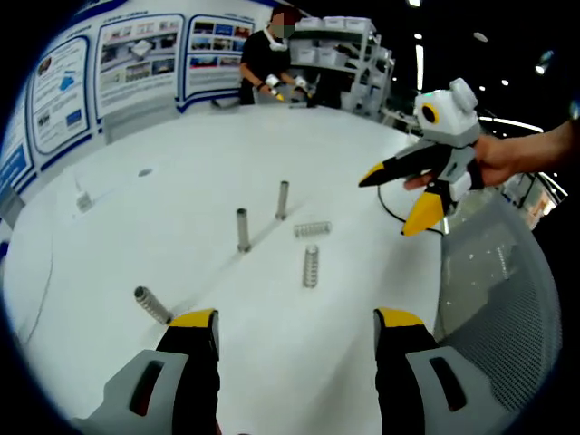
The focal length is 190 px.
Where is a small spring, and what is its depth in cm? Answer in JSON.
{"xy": [304, 230], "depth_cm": 25.8}
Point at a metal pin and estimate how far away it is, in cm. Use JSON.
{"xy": [245, 246], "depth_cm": 22.1}
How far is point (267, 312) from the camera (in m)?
0.173
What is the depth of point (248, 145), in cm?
49.0
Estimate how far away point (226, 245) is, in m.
0.229
